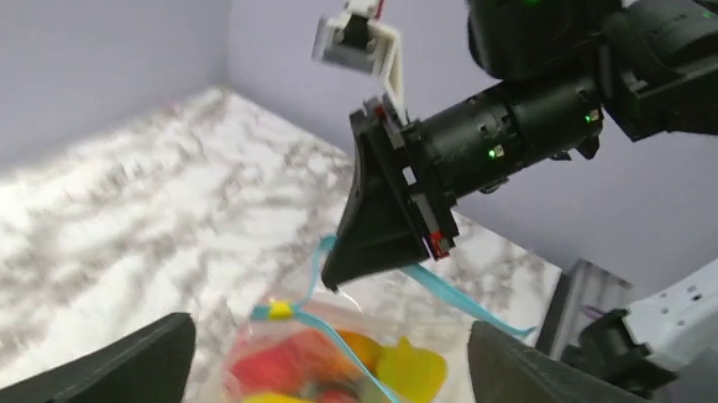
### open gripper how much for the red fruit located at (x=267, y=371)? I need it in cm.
3.2 cm

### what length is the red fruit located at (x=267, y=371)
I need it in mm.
57 mm

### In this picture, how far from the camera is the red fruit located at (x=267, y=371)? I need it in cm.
38.1 cm

